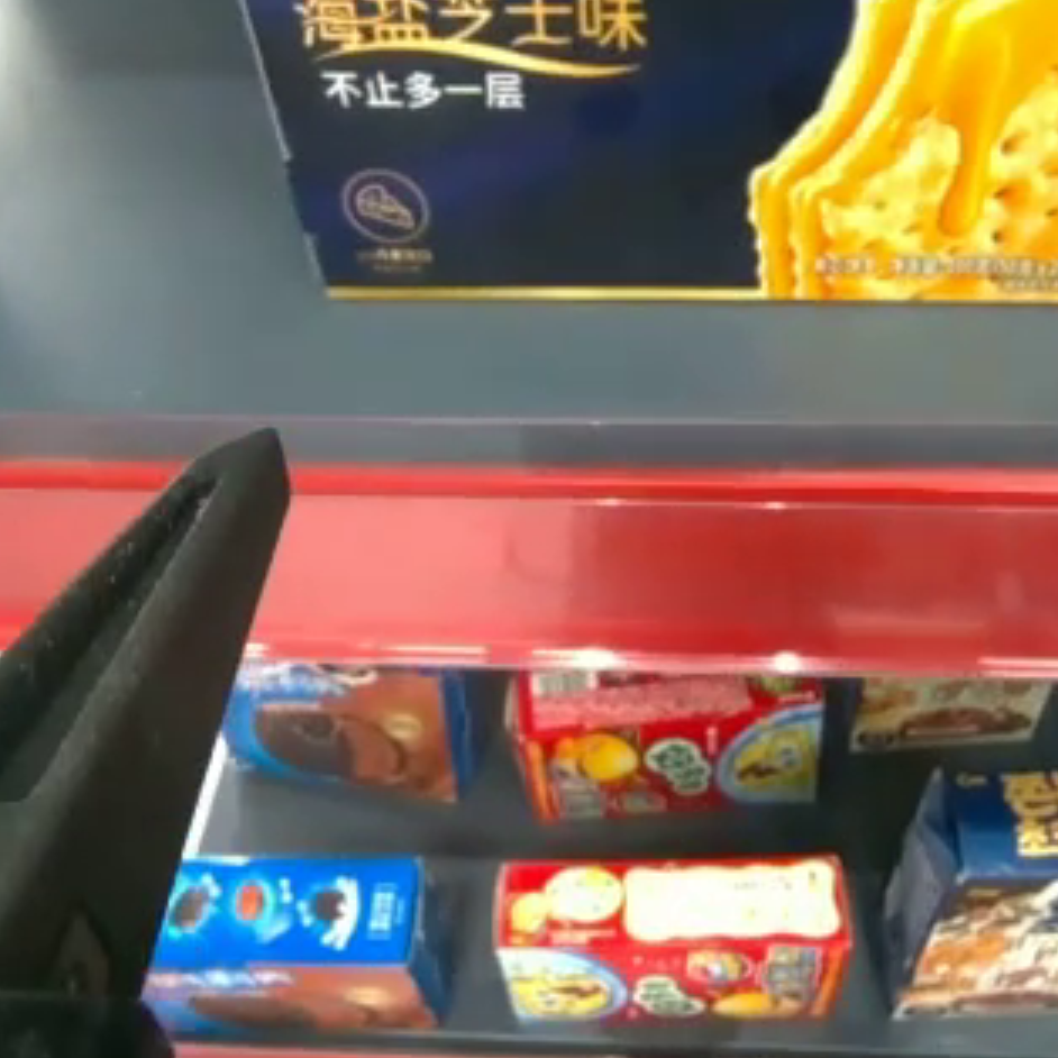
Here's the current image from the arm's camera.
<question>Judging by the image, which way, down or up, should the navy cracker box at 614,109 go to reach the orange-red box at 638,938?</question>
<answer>down</answer>
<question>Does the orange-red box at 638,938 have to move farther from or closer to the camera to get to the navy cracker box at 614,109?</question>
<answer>closer</answer>
